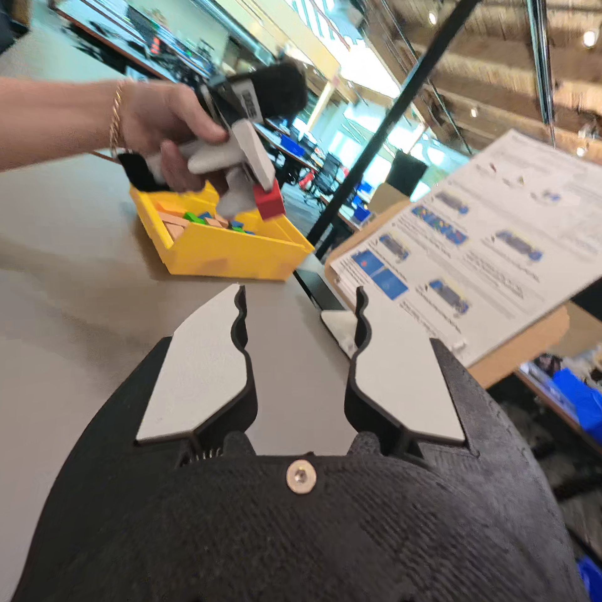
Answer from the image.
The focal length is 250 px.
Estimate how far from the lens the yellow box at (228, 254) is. The estimated depth of the yellow box at (228, 254) from the camera is 42.4 centimeters.
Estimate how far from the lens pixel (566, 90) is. The estimated depth of pixel (566, 90) from the camera is 355.5 centimeters.
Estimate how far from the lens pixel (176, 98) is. The estimated depth of pixel (176, 98) from the camera is 21.1 centimeters.
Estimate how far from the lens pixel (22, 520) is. The estimated depth of pixel (22, 520) from the camera is 16.0 centimeters.
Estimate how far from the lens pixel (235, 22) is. The estimated depth of pixel (235, 22) from the camera is 495.6 centimeters.
